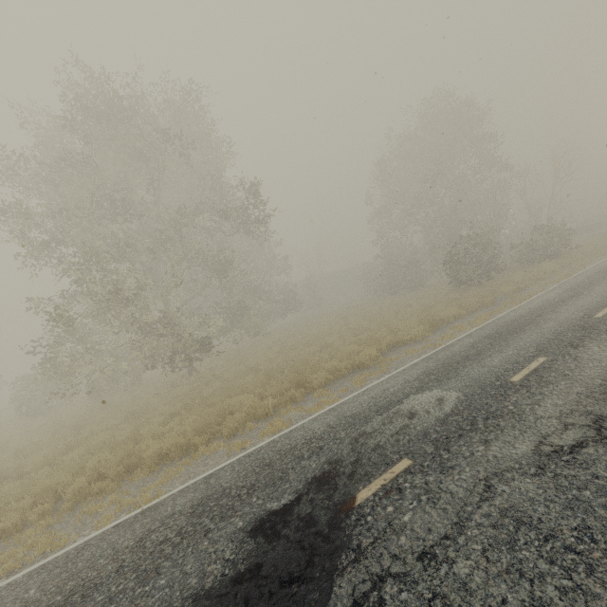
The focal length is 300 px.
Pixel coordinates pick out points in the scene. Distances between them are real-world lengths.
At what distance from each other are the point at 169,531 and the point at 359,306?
2954 cm

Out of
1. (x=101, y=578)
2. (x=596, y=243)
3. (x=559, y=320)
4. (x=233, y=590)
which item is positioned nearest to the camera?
(x=233, y=590)

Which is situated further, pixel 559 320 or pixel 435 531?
pixel 559 320

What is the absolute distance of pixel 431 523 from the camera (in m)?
3.88

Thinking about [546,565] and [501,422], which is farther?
[501,422]

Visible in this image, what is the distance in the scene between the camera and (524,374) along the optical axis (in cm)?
701

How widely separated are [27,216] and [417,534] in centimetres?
1744

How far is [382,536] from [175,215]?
16.2 m

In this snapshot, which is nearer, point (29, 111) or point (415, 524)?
point (415, 524)

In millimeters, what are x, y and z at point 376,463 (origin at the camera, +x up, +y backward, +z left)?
(-2832, -5379, -1286)

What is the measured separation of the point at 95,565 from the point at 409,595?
503 centimetres

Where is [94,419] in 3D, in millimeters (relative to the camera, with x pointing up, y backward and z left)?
(-5673, -14820, 10212)

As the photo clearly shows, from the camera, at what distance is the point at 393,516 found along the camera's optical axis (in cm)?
414

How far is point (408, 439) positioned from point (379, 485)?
1306mm

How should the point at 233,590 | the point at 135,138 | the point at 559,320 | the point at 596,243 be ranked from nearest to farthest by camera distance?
the point at 233,590 < the point at 559,320 < the point at 135,138 < the point at 596,243

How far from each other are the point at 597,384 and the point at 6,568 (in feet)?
38.8

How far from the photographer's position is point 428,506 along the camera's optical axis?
4129 mm

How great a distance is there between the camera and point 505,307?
1426cm

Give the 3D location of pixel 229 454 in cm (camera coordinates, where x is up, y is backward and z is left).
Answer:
(-393, -788, 193)

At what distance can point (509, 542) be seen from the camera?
3373mm

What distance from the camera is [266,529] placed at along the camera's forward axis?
458 centimetres

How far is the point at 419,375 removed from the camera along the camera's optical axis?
8.96 metres
